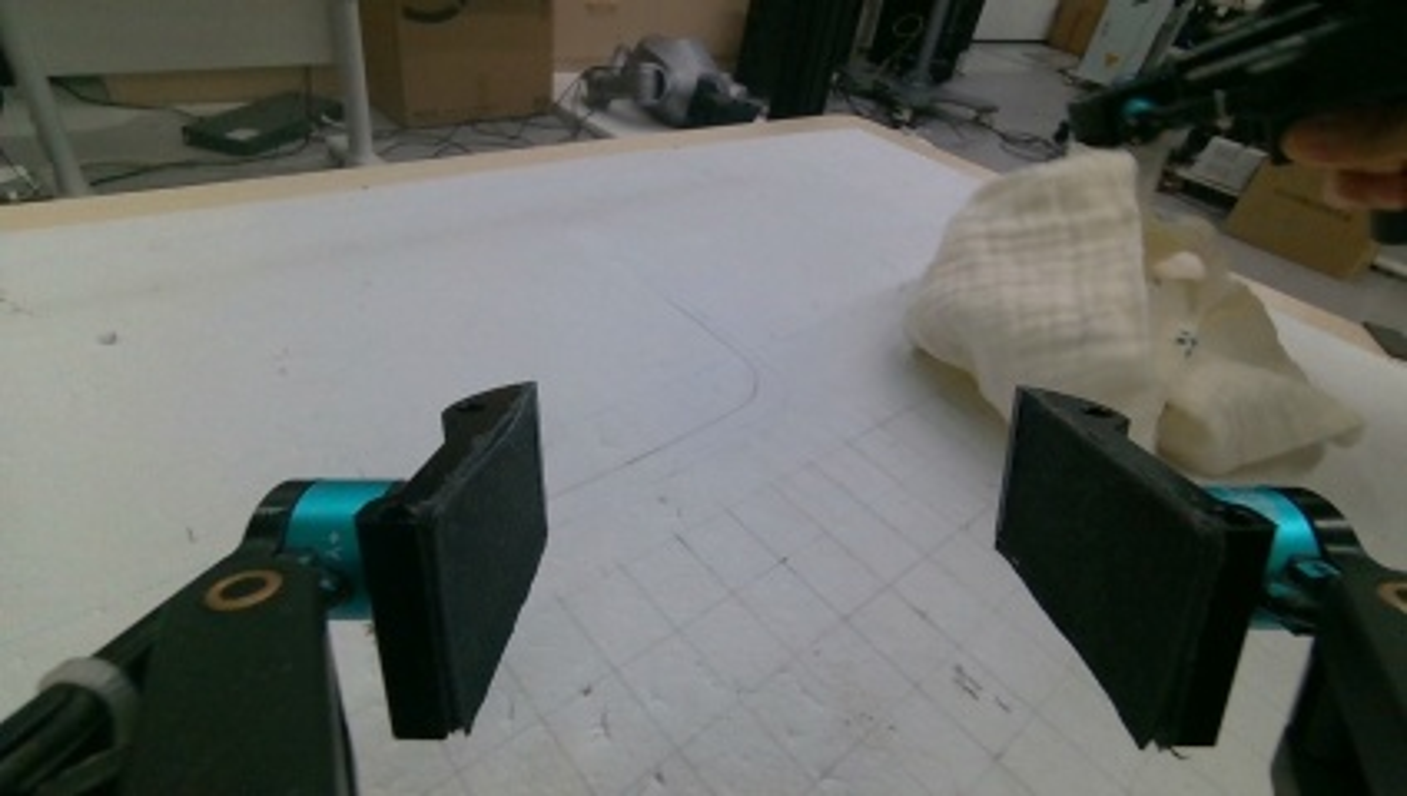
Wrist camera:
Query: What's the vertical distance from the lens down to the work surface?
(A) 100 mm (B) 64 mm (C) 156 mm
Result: (C) 156 mm
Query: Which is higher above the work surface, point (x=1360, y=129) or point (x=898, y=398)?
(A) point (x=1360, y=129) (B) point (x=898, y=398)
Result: (A) point (x=1360, y=129)
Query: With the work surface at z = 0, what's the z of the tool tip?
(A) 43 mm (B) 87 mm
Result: (B) 87 mm
